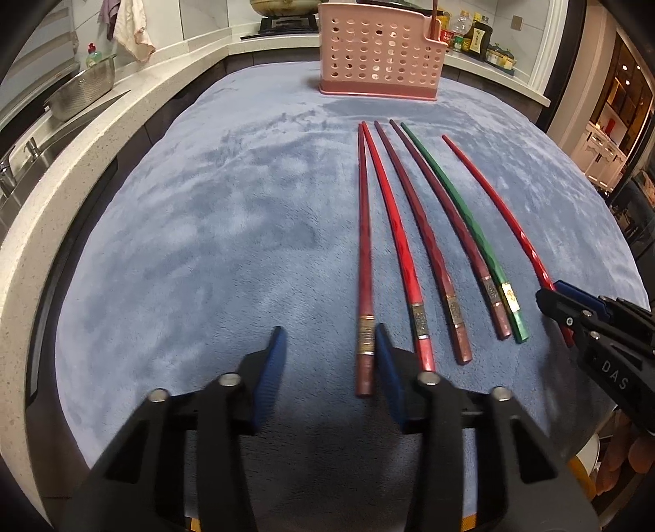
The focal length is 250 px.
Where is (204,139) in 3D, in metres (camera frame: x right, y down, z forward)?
(-0.133, -0.135, 0.222)

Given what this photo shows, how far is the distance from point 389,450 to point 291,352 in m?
0.069

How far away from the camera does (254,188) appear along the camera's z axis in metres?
0.172

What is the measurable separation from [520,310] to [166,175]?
0.297m

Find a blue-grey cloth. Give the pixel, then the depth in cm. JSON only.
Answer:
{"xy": [204, 228], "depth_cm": 15.1}

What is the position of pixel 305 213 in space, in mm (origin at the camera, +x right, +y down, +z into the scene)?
(-15, -34, 162)

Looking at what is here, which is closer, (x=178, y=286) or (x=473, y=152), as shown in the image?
(x=178, y=286)

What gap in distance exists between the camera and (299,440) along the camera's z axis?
0.094m

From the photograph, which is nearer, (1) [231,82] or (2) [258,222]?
(2) [258,222]

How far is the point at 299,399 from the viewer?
105 mm

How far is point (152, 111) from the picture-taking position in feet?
0.881

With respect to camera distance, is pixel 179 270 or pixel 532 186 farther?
pixel 532 186

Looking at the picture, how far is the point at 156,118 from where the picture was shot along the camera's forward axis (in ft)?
0.963

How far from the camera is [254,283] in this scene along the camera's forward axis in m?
0.135

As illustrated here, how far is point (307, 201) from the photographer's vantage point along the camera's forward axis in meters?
0.168

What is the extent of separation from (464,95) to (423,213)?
39.5 centimetres

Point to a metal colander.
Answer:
(80, 92)

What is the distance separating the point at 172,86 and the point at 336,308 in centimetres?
48.5

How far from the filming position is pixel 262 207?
0.534 ft
